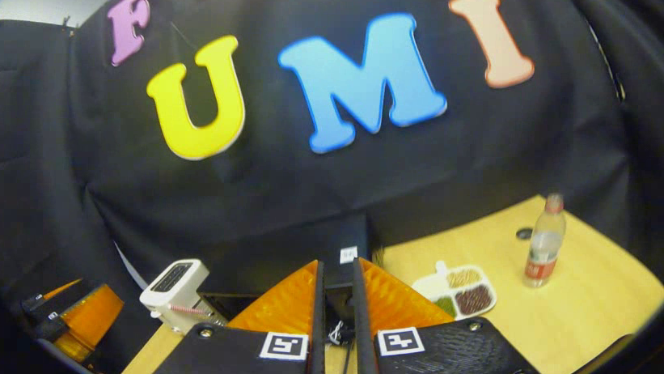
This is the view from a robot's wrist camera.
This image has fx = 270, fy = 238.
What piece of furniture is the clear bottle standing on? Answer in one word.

Table

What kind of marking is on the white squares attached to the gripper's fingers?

Black blocky, code-like patterns

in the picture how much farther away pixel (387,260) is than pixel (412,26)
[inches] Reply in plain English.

8.7 inches, approximately.

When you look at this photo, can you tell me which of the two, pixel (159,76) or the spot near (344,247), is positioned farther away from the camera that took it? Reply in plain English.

Probably pixel (159,76).

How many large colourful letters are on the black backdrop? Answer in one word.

Four

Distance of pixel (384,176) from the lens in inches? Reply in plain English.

It's about 23.8 inches away.

